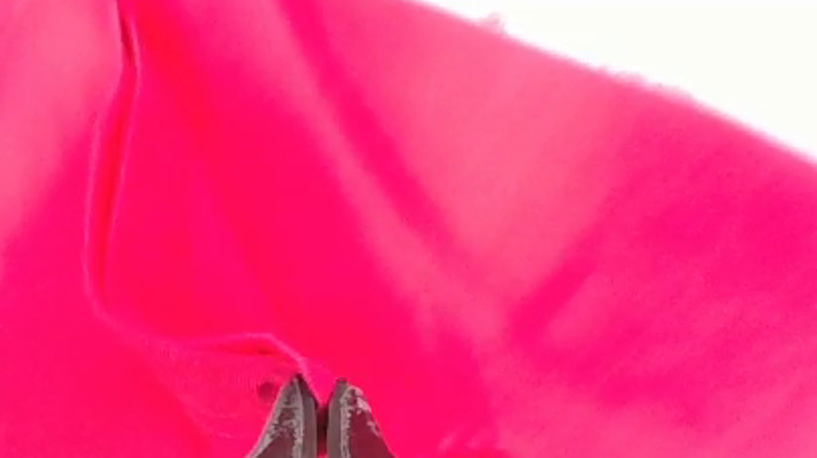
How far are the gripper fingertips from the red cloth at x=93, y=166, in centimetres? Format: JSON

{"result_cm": 8.5}

